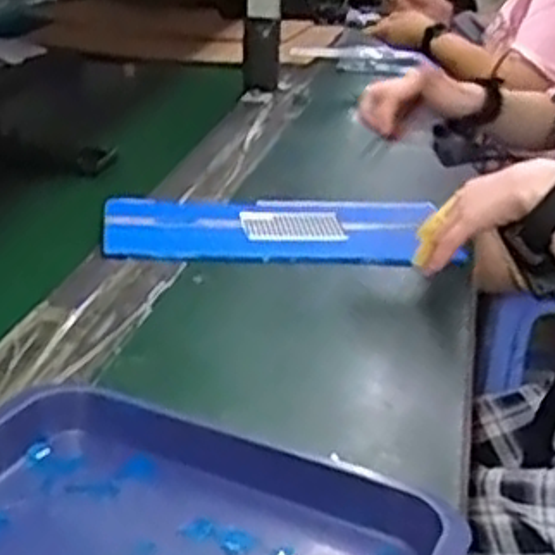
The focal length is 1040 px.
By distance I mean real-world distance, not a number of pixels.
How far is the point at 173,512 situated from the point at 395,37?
1312mm

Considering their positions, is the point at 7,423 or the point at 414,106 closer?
the point at 7,423

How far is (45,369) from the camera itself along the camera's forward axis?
0.749 m

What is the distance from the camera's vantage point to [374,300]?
0.915 m

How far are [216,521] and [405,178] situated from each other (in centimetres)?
63.8

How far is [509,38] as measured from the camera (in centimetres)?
163.5

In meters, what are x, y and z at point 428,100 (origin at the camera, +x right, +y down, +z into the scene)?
(0.153, -0.181, 1.070)

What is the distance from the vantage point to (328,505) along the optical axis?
60.9cm

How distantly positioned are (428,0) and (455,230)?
102.6cm

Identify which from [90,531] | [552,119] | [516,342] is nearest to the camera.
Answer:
[90,531]

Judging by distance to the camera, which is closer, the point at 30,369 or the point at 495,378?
the point at 30,369

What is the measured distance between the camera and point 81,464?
63.7 cm

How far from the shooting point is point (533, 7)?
156.9 centimetres

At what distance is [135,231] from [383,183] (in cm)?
34.2

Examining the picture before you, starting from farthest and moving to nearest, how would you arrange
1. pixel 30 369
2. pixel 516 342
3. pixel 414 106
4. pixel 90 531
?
pixel 516 342
pixel 414 106
pixel 30 369
pixel 90 531

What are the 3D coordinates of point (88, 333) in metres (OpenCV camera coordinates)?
(-0.147, 0.044, 0.802)

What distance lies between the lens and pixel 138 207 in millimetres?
1047

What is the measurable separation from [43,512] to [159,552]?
0.075 metres

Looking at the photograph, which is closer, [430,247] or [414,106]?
[430,247]

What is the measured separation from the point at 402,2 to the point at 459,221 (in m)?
1.094

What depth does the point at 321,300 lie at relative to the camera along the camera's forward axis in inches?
36.57

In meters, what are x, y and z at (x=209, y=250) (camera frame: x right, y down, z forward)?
(-0.064, -0.025, 0.964)

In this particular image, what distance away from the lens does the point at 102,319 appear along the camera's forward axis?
0.824m
